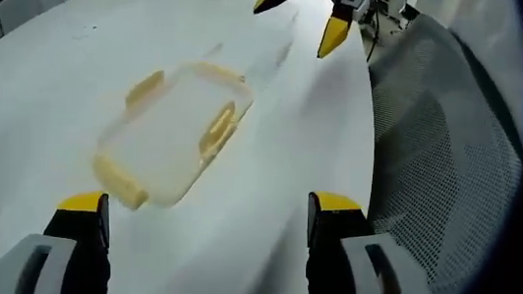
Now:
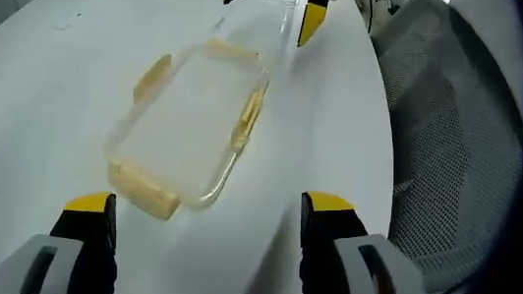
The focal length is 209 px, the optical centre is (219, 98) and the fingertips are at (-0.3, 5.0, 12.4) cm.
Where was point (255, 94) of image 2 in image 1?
[227, 111]
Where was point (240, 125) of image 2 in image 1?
[208, 137]
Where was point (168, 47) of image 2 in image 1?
[165, 64]
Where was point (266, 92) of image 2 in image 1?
[248, 113]
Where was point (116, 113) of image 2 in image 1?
[108, 117]
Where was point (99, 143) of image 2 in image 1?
[91, 144]
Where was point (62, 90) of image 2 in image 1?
[68, 93]
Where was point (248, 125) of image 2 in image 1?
[219, 138]
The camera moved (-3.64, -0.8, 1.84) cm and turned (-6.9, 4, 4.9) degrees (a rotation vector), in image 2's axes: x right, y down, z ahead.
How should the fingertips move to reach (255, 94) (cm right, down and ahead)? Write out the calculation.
In image 1: (227, 111)
Lens distortion: small
Corrected for the turn = (227, 111) rotated by (6.9, -4, -4.9) degrees = (212, 86)
Shift in x = 212 − 255 = -43 px
Pixels from centre = 212 − 219 = -7 px
Depth = (focal length × move right − pixels from centre × move ahead) / shift = (209 × (-3.64) − (-7) × 1.84) / (-43) = (-760.76 − (-12.88)) / (-43) = -747.88 / (-43) = 17.4 cm
Right of the camera = (x − centre x) × depth / focal length = (255 − 219) × 17.4 / 209 = 3.0 cm
Down from the camera = (y − centre y) × depth / focal length = (94 − 98) × 17.4 / 209 = -0.3 cm
Offset = (right, down, depth) − fingertips = (3.0, -0.3, 17.4) − (-0.3, 5.0, 12.4) = (3.3, -5.3, 5.0) cm
Would the fingertips close on that exact spot? no
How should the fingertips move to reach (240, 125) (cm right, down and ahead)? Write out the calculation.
In image 1: (208, 137)
Lens distortion: small
Corrected for the turn = (208, 137) rotated by (6.9, -4, -4.9) degrees = (196, 113)
Shift in x = 196 − 240 = -44 px
Pixels from centre = 196 − 219 = -23 px
Depth = (focal length × move right − pixels from centre × move ahead) / shift = (209 × (-3.64) − (-23) × 1.84) / (-44) = (-760.76 − (-42.32)) / (-44) = -718.44 / (-44) = 16.3 cm
Right of the camera = (x − centre x) × depth / focal length = (240 − 219) × 16.3 / 209 = 1.6 cm
Down from the camera = (y − centre y) × depth / focal length = (125 − 98) × 16.3 / 209 = 2.1 cm
Offset = (right, down, depth) − fingertips = (1.6, 2.1, 16.3) − (-0.3, 5.0, 12.4) = (1.9, -2.9, 3.9) cm
Would the fingertips close on that exact spot? no
